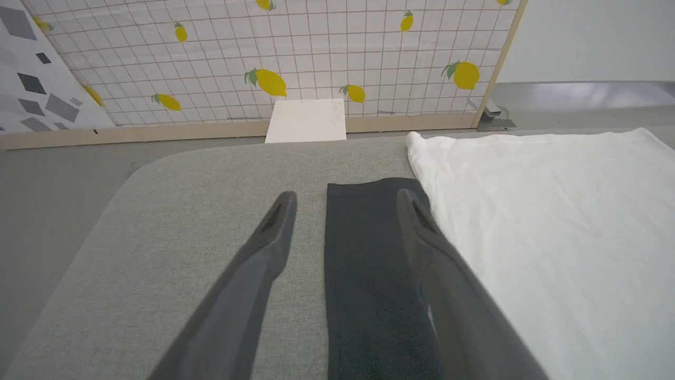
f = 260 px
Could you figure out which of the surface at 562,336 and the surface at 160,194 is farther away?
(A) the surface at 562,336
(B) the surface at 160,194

B

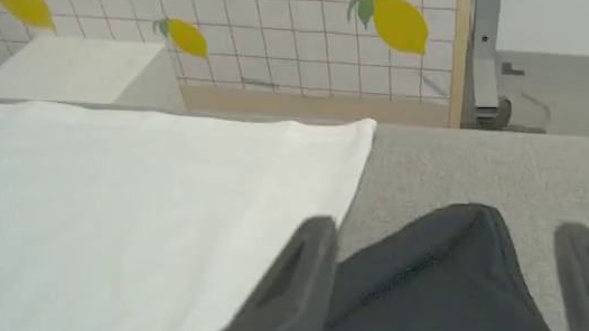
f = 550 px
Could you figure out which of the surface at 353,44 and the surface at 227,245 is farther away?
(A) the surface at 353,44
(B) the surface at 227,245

A

